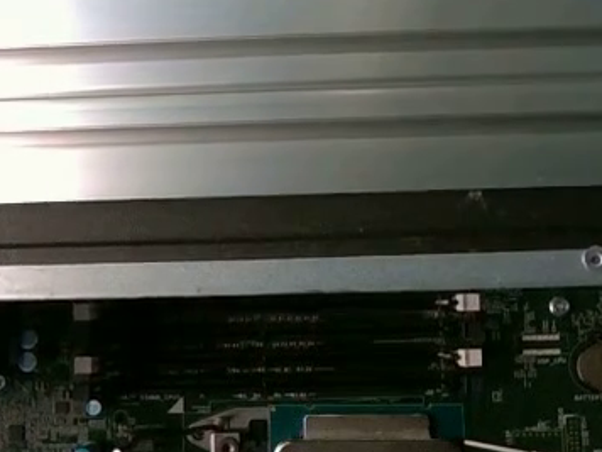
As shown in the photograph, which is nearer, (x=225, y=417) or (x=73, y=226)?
(x=73, y=226)

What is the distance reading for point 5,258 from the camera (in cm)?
12.9

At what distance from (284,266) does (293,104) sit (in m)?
0.197

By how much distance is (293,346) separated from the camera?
0.886ft

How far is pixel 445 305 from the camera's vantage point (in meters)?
0.260

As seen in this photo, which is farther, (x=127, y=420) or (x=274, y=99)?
(x=274, y=99)

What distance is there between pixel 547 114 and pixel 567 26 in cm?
4.3

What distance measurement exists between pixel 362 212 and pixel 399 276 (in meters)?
0.014

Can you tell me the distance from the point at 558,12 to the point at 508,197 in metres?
0.223

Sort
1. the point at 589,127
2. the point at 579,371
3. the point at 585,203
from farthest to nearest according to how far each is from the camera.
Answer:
the point at 589,127 → the point at 579,371 → the point at 585,203

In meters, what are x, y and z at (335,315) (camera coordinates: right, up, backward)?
(0.014, -0.036, -0.270)

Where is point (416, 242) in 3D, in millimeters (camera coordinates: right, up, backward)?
(22, -3, -125)

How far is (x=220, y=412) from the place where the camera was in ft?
0.886

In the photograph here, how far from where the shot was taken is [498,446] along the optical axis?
0.261 meters

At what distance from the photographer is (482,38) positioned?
309 mm

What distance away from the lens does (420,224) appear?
4.90 inches

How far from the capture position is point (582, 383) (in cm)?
26.2
